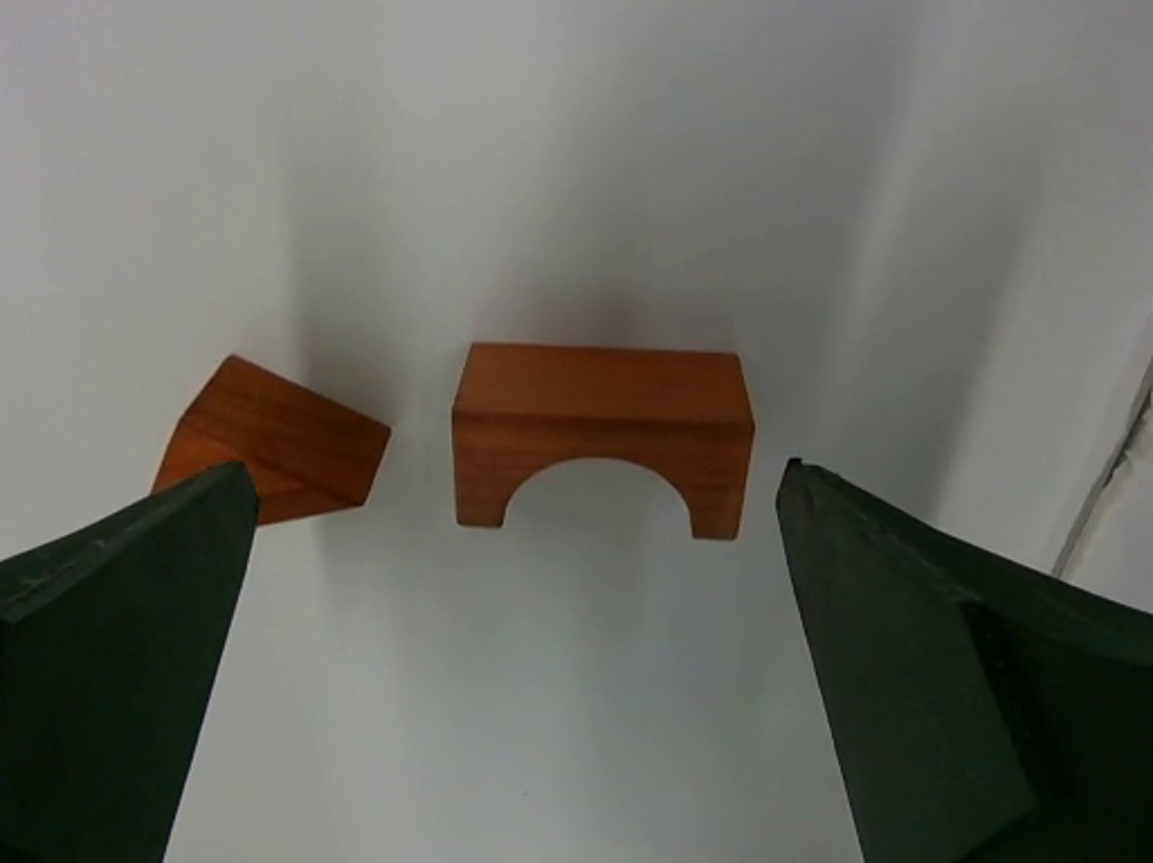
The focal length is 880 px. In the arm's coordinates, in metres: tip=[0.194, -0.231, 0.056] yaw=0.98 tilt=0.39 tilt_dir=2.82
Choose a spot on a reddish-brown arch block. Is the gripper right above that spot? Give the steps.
Reddish-brown arch block: at (536, 405)
Spot straight below the gripper: (533, 393)
Gap right in the image ≈ 0.000 m
Gap up in the image ≈ -0.002 m
Image right, in the arm's axes = (cos(yaw), sin(yaw)) = (cos(0.98), sin(0.98)) = (0.557, 0.830)
Image up, in the arm's axes = (-sin(yaw), cos(yaw)) = (-0.830, 0.557)
Move = gap right · image right + gap up · image up = 0.000 · (0.557, 0.830) + (-0.002) · (-0.830, 0.557) = (0.002, -0.001) m
New position = tip + move = (0.194, -0.231) + (0.002, -0.001) = (0.196, -0.232) m
Length of the move = √(0.002² + (-0.001)²) = 0.002 m
Lined up (within 0.02 m)? 0.002 < 0.02, so yes
